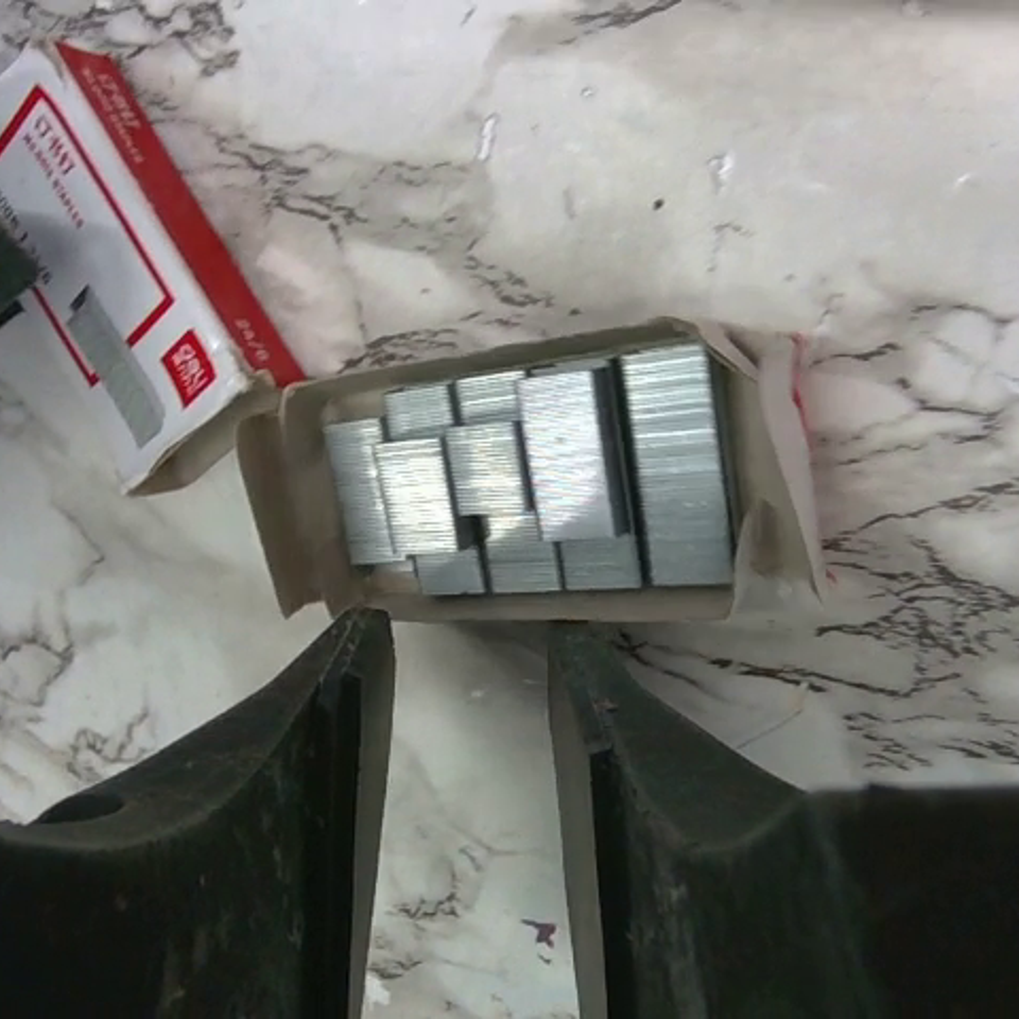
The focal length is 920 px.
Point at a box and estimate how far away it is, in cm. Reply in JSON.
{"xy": [141, 302], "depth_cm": 15.3}
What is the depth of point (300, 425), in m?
0.156
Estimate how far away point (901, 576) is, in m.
0.128
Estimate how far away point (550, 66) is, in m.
0.131
